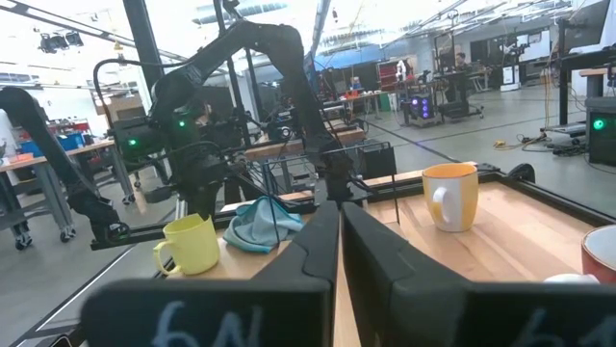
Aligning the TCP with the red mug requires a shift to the right.
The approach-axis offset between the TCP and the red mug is 12 cm.
